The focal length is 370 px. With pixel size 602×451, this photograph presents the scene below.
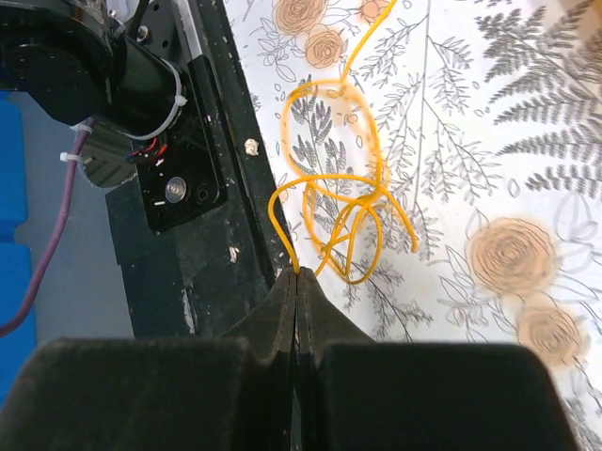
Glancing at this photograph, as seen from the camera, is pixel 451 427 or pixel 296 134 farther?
pixel 296 134

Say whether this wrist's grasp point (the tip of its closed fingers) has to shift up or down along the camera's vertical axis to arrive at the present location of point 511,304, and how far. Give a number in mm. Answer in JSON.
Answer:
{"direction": "down", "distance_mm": 19}

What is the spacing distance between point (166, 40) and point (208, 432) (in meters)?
0.343

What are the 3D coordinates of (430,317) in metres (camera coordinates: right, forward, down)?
(0.070, 0.200, 0.047)

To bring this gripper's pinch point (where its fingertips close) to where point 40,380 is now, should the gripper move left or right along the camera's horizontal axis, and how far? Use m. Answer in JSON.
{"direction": "left", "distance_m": 0.021}

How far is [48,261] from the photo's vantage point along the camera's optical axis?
1.085ft

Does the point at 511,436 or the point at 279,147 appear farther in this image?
the point at 279,147

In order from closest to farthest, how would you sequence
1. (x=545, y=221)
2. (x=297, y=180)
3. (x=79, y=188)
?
(x=545, y=221) → (x=297, y=180) → (x=79, y=188)

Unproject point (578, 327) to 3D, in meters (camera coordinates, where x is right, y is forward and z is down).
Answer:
(0.132, 0.173, 0.046)

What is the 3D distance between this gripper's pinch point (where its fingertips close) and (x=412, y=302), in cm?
8.6

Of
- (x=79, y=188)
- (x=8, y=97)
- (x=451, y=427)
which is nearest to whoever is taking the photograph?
(x=451, y=427)

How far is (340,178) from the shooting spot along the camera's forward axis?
0.746 ft

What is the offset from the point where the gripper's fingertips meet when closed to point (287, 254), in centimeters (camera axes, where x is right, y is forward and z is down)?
(-0.8, 9.8, -0.3)

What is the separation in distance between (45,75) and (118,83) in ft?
0.147

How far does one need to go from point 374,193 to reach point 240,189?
0.100 meters

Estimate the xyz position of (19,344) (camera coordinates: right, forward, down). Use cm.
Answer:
(-23.8, 30.9, 9.7)

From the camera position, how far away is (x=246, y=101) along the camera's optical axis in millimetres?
276

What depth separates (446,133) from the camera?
0.210m

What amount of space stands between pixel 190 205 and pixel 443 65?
19.1cm

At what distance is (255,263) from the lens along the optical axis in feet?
0.830

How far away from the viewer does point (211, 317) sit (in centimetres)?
25.8

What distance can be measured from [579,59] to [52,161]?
41.6 cm

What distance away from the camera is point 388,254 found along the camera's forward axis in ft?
0.699

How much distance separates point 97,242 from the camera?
31.1cm

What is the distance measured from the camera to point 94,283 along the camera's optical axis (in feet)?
1.003

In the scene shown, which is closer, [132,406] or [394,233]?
[132,406]

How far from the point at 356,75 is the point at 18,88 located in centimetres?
19.3
